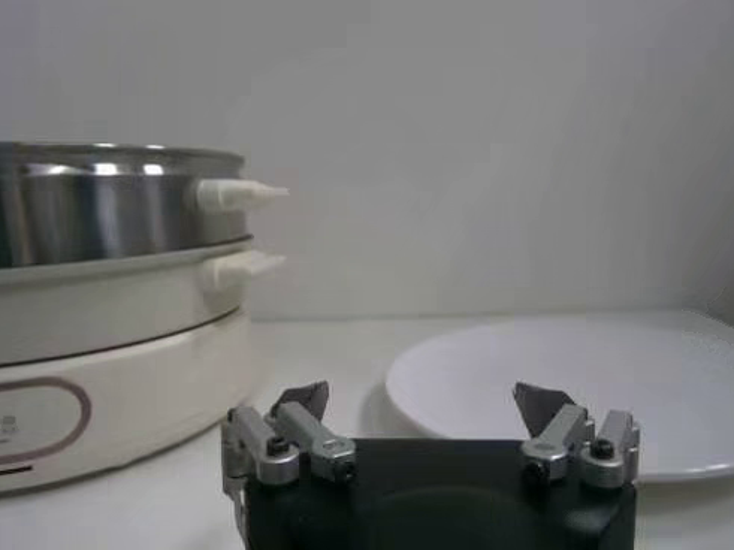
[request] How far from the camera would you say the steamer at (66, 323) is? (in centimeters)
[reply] 32.0 cm
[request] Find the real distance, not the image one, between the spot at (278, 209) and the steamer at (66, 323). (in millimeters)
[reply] 380 mm
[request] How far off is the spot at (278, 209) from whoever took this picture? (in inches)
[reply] 26.5 in
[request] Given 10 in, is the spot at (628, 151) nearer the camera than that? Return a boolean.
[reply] false
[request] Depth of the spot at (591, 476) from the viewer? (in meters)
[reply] 0.138 m
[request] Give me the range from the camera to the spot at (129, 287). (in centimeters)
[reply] 33.7 cm
